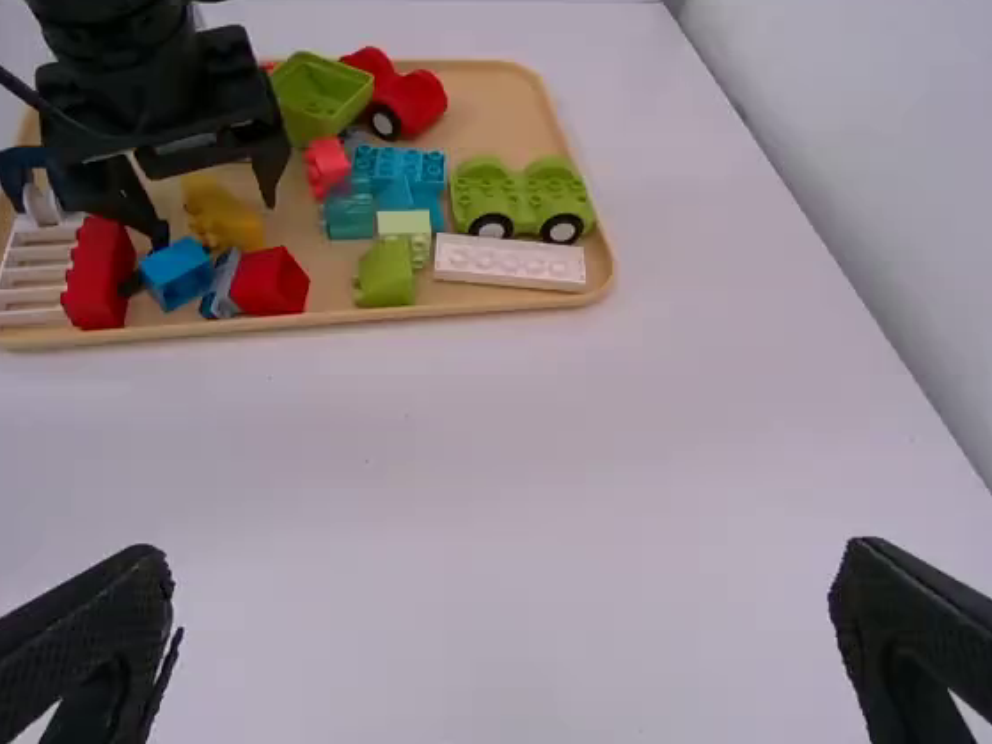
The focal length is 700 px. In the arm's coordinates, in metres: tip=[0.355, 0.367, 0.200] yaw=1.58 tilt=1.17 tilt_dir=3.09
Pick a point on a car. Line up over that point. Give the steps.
Car: pixel (542, 203)
Spot straight below the gripper: below the image
Offset right in the image ~ 0.053 m
Offset up in the image ~ 0.328 m
Image right, in the arm's axes = (cos(yaw), sin(yaw)) = (cos(1.58), sin(1.58)) = (-0.009, 1.000)
Image up, in the arm's axes = (-sin(yaw), cos(yaw)) = (-1.000, -0.009)
Move = offset right * image right + offset up * image up = 0.053 * (-0.009, 1.000) + 0.328 * (-1.000, -0.009) = (-0.328, 0.050) m
New position = tip + move = (0.355, 0.367) + (-0.328, 0.050) = (0.027, 0.417) m
Distance to move = sqrt((-0.328)**2 + 0.050**2) = 0.332 m
Already lined up (within 0.02 m)? 0.332 >= 0.02, so no
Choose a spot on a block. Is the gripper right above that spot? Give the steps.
Block: pixel (510, 263)
Spot straight below the gripper: below the image
Offset right in the image ~ 0.034 m
Offset up in the image ~ 0.282 m
Image right, in the arm's axes = (cos(yaw), sin(yaw)) = (cos(1.58), sin(1.58)) = (-0.009, 1.000)
Image up, in the arm's axes = (-sin(yaw), cos(yaw)) = (-1.000, -0.009)
Move = offset right * image right + offset up * image up = 0.034 * (-0.009, 1.000) + 0.282 * (-1.000, -0.009) = (-0.282, 0.031) m
New position = tip + move = (0.355, 0.367) + (-0.282, 0.031) = (0.073, 0.398) m
Distance to move = sqrt((-0.282)**2 + 0.031**2) = 0.284 m
Lined up (within 0.02 m)? 0.284 >= 0.02, so no
